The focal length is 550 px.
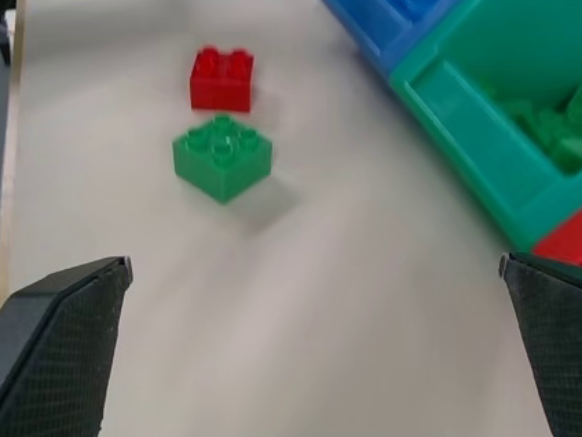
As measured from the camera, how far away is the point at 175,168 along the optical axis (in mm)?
266

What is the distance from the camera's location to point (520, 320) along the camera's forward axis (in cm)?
9.6

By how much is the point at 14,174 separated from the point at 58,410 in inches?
8.52

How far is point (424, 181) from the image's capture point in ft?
0.88

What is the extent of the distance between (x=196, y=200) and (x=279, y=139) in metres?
0.06

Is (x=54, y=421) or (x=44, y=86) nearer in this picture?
(x=54, y=421)

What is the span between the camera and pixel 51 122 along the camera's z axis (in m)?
0.29

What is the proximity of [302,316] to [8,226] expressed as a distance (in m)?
0.13

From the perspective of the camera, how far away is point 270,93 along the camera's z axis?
0.32 m

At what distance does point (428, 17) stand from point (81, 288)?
0.23 metres

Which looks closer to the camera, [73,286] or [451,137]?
[73,286]

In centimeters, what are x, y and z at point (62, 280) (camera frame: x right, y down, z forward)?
(-3.5, 1.0, 8.3)

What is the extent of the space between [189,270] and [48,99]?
14.9cm

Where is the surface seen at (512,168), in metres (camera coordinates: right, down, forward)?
(0.089, -0.020, 0.218)

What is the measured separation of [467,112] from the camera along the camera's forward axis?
0.787 feet

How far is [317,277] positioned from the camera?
0.735 ft

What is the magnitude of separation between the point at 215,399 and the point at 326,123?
17.2 centimetres

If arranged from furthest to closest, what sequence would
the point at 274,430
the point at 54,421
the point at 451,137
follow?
the point at 451,137
the point at 274,430
the point at 54,421

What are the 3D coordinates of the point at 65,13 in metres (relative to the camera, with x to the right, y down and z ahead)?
(-0.156, -0.142, 0.377)

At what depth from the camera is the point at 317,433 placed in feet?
0.58

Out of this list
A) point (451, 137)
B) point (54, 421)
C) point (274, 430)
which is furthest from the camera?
point (451, 137)

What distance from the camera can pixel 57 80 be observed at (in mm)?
317

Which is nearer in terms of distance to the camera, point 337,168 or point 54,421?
point 54,421
